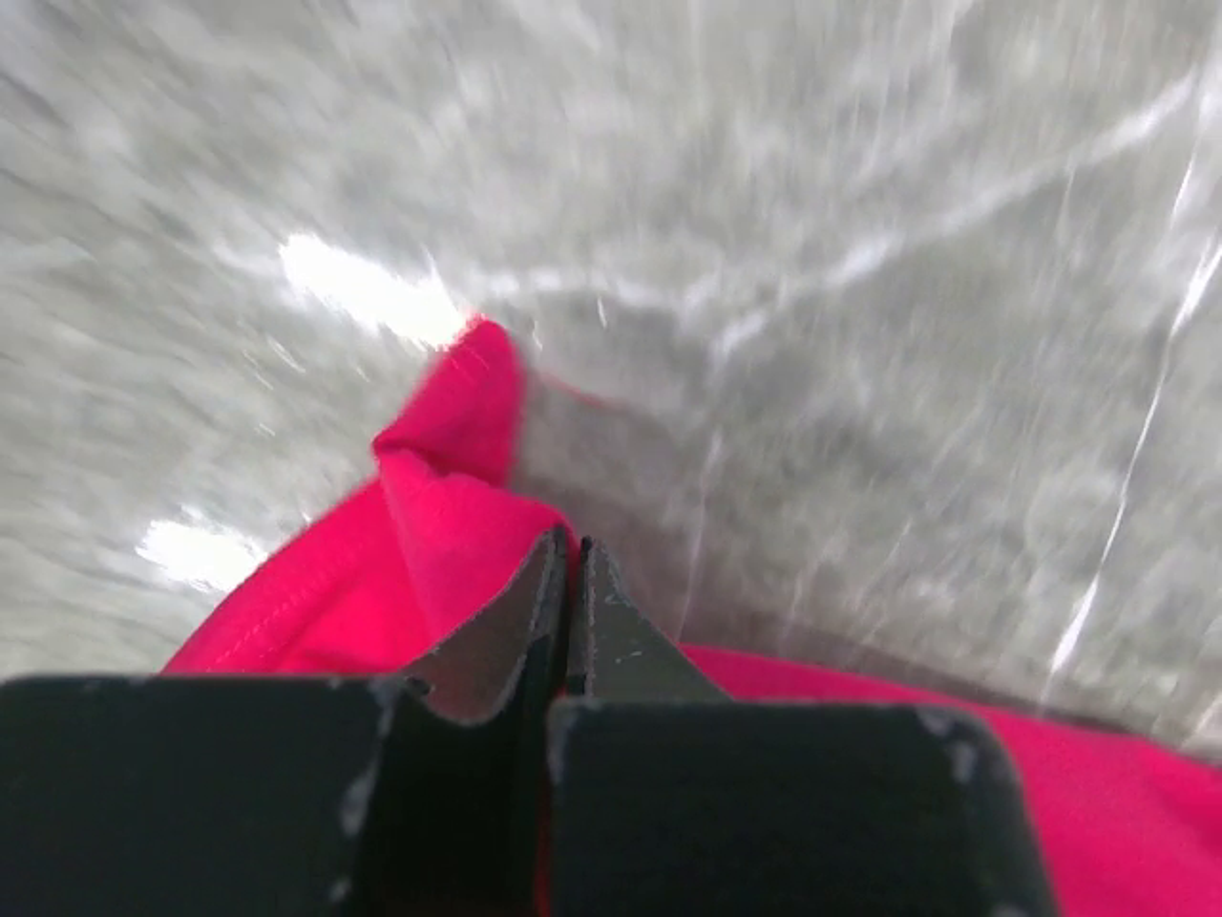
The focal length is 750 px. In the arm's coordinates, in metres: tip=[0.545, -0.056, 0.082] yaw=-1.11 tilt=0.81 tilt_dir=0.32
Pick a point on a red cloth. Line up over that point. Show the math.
Red cloth: at (430, 539)
Going straight down, the gripper lands at: (555, 508)
Gap right in the image ≈ -0.033 m
Gap up in the image ≈ -0.004 m
Image right, in the arm's axes = (cos(yaw), sin(yaw)) = (cos(-1.11), sin(-1.11)) = (0.445, -0.896)
Image up, in the arm's axes = (-sin(yaw), cos(yaw)) = (0.896, 0.445)
Move = gap right * image right + gap up * image up = -0.033 * (0.445, -0.896) + (-0.004) * (0.896, 0.445) = (-0.018, 0.028) m
Target = tip + move = (0.545, -0.056) + (-0.018, 0.028) = (0.527, -0.028) m
Length of the move = sqrt((-0.018)^2 + 0.028^2) = 0.033 m
Lined up before moving (within 0.02 m)? 0.033 >= 0.02, so no
